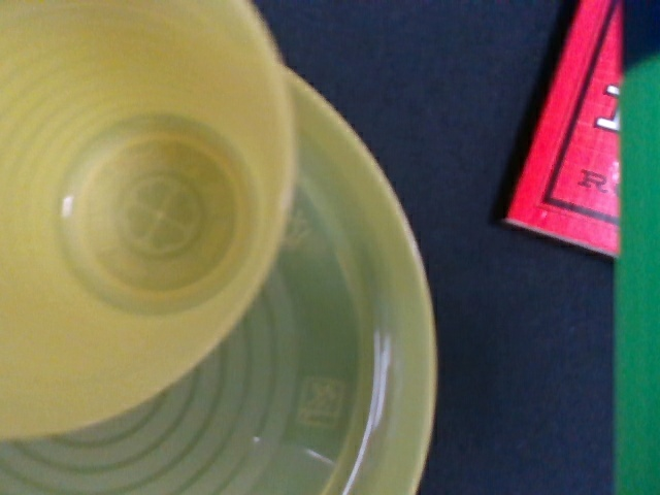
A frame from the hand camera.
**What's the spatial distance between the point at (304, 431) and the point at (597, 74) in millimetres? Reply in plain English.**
Estimated: 122 millimetres.

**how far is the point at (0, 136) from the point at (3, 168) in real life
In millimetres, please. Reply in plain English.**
Just about 8 millimetres.

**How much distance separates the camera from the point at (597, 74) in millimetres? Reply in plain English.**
I'd estimate 164 millimetres.

